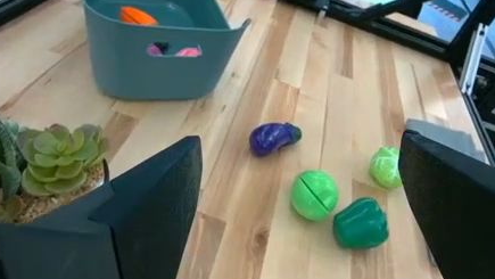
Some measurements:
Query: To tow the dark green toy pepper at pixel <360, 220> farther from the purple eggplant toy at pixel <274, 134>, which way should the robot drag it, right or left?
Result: Right.
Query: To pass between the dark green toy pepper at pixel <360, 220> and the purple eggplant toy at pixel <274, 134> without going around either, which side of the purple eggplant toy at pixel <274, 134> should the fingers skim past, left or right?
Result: Right.
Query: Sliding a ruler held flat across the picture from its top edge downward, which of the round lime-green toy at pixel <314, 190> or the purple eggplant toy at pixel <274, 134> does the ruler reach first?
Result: The purple eggplant toy.
